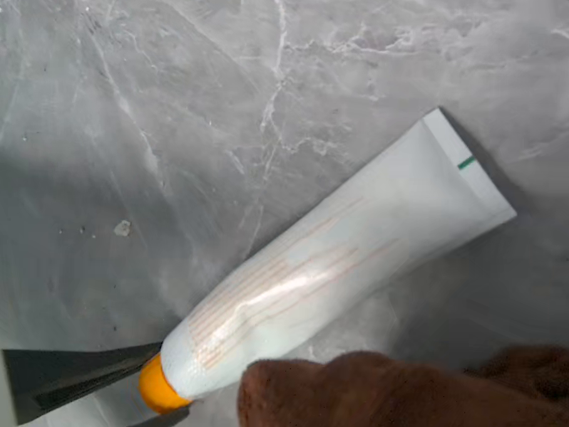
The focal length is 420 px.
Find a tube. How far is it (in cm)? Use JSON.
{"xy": [420, 202], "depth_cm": 16.1}
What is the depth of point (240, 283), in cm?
18.4
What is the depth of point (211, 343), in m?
0.184
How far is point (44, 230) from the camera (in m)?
0.284
